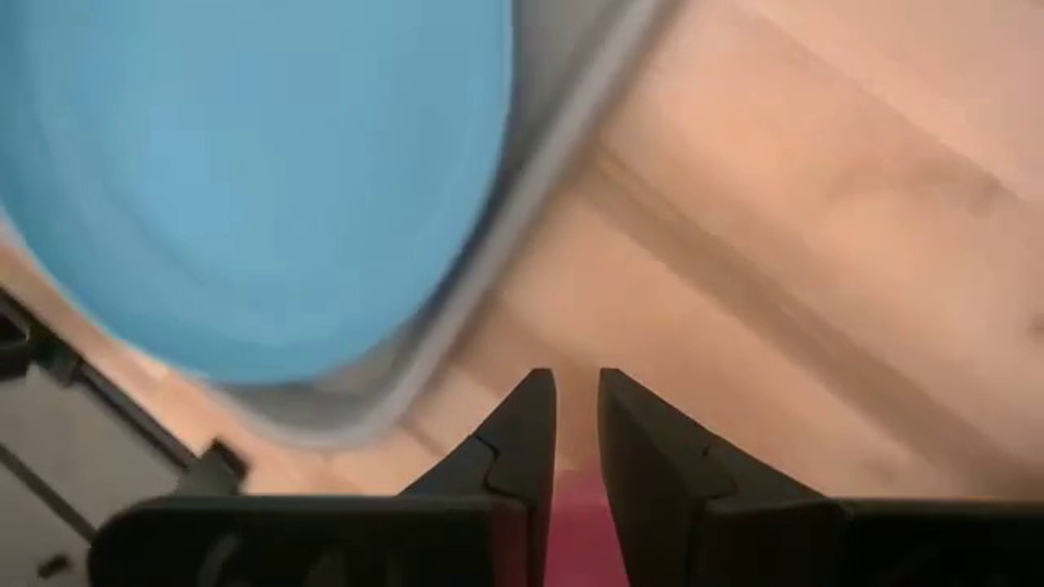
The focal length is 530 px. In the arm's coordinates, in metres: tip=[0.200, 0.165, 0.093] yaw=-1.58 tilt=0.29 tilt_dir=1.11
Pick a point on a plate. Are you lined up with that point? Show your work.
Plate: pixel (261, 163)
Going straight down, the gripper lands at: (621, 279)
Offset right in the image ≈ -0.161 m
Offset up in the image ≈ 0.046 m
Image right, in the arm's axes = (cos(yaw), sin(yaw)) = (cos(-1.58), sin(-1.58)) = (-0.009, -1.000)
Image up, in the arm's axes = (-sin(yaw), cos(yaw)) = (1.000, -0.009)
Move = offset right · image right + offset up · image up = -0.161 · (-0.009, -1.000) + 0.046 · (1.000, -0.009) = (0.047, 0.161) m
Target = tip + move = (0.200, 0.165) + (0.047, 0.161) = (0.247, 0.326) m
Distance to move = √(0.047² + 0.161²) = 0.168 m
Lined up (within 0.02 m)? 0.168 ≥ 0.02, so no
